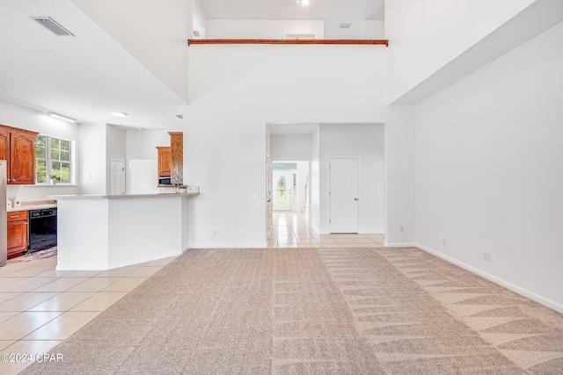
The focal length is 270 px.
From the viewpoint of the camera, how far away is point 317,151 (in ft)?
23.9

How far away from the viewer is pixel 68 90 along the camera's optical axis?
173 inches

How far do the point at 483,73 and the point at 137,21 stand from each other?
15.0 ft

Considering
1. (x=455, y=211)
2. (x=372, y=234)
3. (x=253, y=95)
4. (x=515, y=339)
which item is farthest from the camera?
(x=372, y=234)

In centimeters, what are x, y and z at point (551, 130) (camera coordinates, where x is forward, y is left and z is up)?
(278, -277, 59)

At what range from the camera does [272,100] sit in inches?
215

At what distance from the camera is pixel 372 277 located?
3729 mm

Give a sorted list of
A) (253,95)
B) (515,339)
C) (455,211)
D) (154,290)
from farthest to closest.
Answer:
(253,95) > (455,211) > (154,290) > (515,339)

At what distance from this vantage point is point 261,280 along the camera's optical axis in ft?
11.9

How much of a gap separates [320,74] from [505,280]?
4.48 m

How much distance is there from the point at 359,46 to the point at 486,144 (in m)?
3.15

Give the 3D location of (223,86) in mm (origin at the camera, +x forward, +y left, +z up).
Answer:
(5434, 1154, 2026)

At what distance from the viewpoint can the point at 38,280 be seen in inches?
146

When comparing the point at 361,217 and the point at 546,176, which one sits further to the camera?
the point at 361,217

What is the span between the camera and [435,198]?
482cm

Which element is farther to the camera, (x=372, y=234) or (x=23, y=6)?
(x=372, y=234)

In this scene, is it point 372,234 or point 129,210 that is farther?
point 372,234

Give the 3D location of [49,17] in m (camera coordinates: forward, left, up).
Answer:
(2.51, 2.15, 1.58)

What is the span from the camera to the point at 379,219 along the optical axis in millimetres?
7113

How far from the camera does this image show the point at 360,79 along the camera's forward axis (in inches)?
215

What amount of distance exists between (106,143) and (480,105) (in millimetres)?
7981

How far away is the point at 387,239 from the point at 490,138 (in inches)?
104

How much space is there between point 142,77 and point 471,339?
16.0 ft
